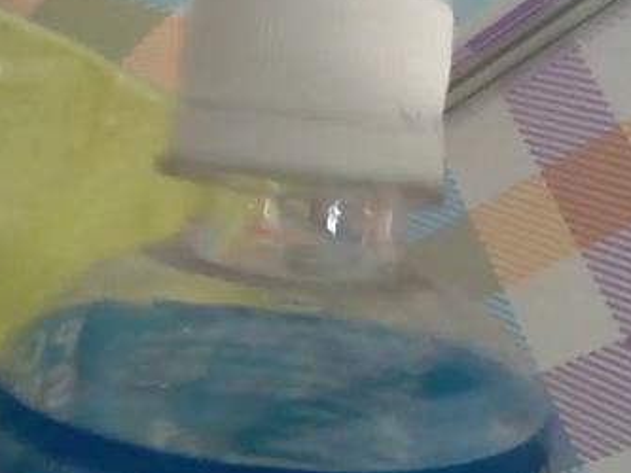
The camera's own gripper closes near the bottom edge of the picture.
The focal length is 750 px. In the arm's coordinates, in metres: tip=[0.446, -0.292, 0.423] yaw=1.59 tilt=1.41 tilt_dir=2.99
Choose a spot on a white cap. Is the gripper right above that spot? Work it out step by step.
White cap: at (309, 93)
Where the gripper would land: (342, 451)
Offset right in the image ≈ -0.032 m
Offset up in the image ≈ 0.022 m
Image right, in the arm's axes = (cos(yaw), sin(yaw)) = (cos(1.59), sin(1.59)) = (-0.019, 1.000)
Image up, in the arm's axes = (-sin(yaw), cos(yaw)) = (-1.000, -0.019)
Move = offset right × image right + offset up × image up = -0.032 × (-0.019, 1.000) + 0.022 × (-1.000, -0.019) = (-0.021, -0.032) m
New position = tip + move = (0.446, -0.292) + (-0.021, -0.032) = (0.425, -0.324) m
Length of the move = √((-0.021)² + (-0.032)²) = 0.038 m
Lined up (within 0.02 m)? 0.038 ≥ 0.02, so no
